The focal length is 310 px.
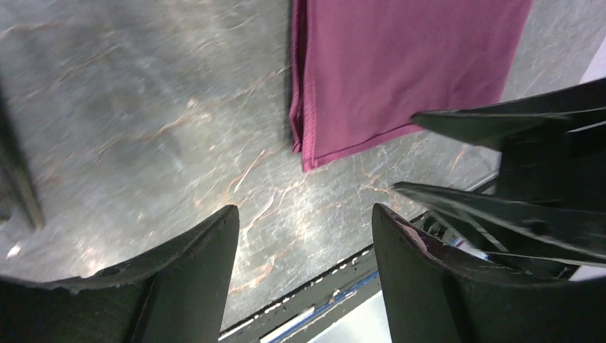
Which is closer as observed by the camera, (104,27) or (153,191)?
(104,27)

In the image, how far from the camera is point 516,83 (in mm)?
370

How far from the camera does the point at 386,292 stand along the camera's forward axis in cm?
12.0

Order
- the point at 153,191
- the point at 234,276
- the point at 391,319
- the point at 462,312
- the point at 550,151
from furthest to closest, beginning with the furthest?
the point at 234,276, the point at 550,151, the point at 153,191, the point at 391,319, the point at 462,312

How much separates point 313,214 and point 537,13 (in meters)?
0.310

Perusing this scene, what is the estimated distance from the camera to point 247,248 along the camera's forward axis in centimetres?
23.5

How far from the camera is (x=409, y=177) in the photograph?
329 millimetres

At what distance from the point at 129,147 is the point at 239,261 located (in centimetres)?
12.5

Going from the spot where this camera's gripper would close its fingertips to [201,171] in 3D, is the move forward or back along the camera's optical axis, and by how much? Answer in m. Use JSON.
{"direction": "forward", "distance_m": 0.028}

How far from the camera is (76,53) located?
118 mm

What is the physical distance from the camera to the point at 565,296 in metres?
0.041

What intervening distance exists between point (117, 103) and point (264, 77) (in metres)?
0.073

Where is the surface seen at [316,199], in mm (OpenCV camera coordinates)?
(7, 22, 253)

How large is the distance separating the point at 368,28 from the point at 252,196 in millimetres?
132

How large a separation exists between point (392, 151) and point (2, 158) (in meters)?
0.257

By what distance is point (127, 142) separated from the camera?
0.479 ft

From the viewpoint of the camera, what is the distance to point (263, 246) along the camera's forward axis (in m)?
0.244

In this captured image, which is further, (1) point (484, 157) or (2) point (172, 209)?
(1) point (484, 157)

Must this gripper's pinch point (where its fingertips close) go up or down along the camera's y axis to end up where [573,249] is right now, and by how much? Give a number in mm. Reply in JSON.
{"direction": "down", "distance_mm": 19}

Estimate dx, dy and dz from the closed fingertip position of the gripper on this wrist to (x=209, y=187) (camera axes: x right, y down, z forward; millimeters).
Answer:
(-57, -9, 37)

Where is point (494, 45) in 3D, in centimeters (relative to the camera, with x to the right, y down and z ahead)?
(17.9, -12.2, 29.4)

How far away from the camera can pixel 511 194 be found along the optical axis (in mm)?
205

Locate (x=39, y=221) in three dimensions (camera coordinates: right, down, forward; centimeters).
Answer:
(-12.3, 2.2, 14.0)

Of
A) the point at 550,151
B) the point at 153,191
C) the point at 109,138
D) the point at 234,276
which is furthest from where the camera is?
the point at 234,276

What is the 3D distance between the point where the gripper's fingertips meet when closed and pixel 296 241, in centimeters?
12.6

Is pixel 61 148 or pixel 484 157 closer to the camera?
pixel 61 148

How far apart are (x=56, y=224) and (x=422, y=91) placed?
0.868 ft
